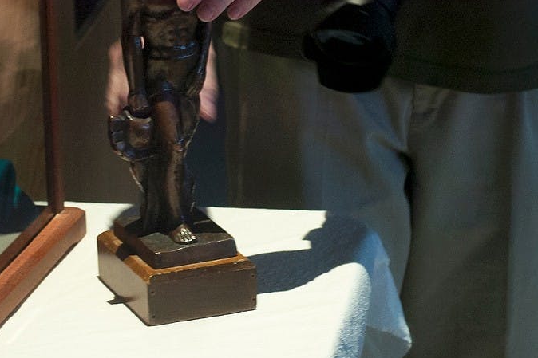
Query: Camera distance of the wooden base at x=176, y=284, in metres? Leave out the unit.
Result: 1.52
Query: Camera distance of the bronze statue at x=162, y=81, in metres? Leave out the unit.
Result: 1.56
Query: Camera distance of pixel x=234, y=27, in metres? Leave out the unit.
Result: 1.94
Query: Camera distance of pixel x=411, y=275, in metres? Leave out the unit.
Result: 1.95
